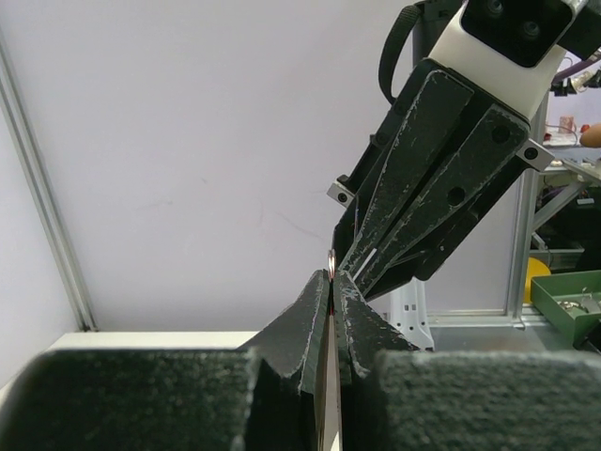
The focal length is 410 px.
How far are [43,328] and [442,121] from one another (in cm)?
101.2

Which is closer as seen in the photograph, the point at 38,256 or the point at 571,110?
the point at 38,256

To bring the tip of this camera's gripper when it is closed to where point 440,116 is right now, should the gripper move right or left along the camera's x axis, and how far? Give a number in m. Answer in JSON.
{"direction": "right", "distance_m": 0.048}

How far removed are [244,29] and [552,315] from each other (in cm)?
81.3

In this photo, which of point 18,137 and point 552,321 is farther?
point 18,137

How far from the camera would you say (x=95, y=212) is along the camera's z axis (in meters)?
0.91

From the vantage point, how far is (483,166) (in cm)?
16.9

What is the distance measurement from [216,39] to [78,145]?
14.14 inches

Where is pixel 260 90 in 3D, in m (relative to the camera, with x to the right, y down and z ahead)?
(-0.072, -0.249, 0.765)

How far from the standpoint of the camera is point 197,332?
93.3cm

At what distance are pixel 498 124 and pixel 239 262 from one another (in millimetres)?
784

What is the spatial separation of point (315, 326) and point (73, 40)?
2.887 feet

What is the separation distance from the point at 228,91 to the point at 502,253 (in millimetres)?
631

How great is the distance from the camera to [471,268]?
82.9cm

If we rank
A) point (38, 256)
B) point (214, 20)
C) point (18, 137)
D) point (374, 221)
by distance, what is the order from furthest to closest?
point (38, 256) → point (18, 137) → point (214, 20) → point (374, 221)

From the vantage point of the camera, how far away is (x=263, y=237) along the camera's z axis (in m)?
0.88

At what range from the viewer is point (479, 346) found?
77.2 cm

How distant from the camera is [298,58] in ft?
2.41

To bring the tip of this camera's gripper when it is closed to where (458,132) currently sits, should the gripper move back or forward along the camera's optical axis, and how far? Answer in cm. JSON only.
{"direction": "forward", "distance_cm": 2.5}

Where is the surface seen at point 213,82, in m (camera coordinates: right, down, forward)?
(-0.158, -0.264, 0.771)

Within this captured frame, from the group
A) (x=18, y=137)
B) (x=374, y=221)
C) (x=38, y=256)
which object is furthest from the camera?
(x=38, y=256)

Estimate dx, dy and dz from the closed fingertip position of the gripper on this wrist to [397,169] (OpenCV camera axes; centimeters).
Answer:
(3.0, -4.4, 2.7)

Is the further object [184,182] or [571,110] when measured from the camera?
[571,110]

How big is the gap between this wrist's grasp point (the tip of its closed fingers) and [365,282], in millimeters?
28

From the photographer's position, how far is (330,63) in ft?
2.39

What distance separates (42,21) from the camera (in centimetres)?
77.4

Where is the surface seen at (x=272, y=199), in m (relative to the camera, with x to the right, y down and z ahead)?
(-0.055, -0.053, 0.845)
